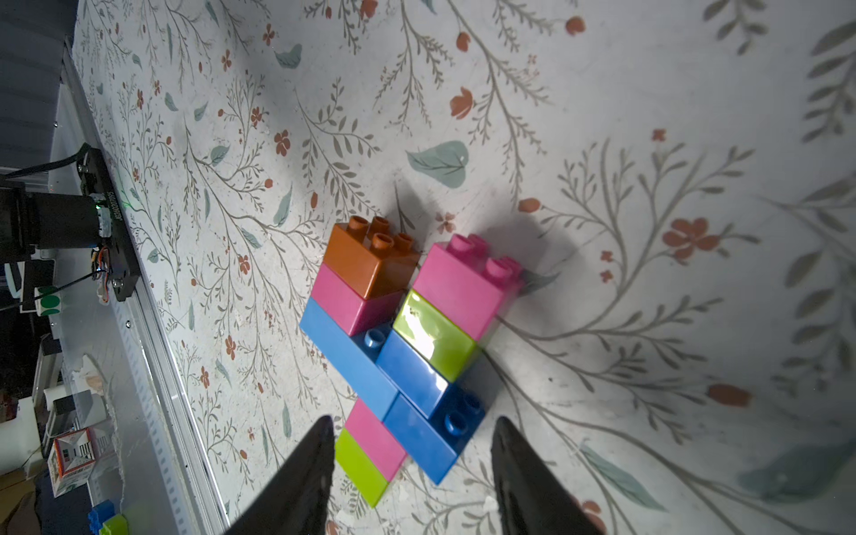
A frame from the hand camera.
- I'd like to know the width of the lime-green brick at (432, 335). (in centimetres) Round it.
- 2cm
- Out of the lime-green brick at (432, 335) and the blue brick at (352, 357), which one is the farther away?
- the blue brick
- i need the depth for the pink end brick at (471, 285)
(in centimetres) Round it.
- 11cm
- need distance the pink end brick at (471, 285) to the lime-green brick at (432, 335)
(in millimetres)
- 25mm
